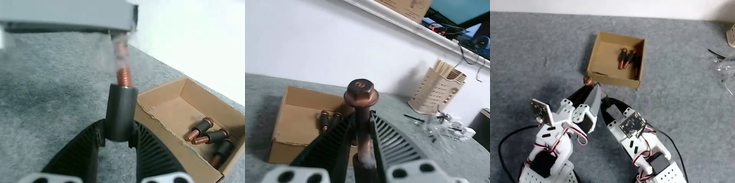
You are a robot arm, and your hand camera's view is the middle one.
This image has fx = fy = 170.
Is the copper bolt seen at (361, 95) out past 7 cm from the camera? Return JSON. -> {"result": true}
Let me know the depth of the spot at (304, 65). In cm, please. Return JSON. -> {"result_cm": 48}
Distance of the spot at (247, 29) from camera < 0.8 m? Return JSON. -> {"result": true}
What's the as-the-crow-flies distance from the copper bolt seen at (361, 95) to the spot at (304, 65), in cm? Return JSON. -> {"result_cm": 41}
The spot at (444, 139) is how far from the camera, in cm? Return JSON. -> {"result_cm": 50}
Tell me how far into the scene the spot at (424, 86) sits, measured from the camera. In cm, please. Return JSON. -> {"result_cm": 58}
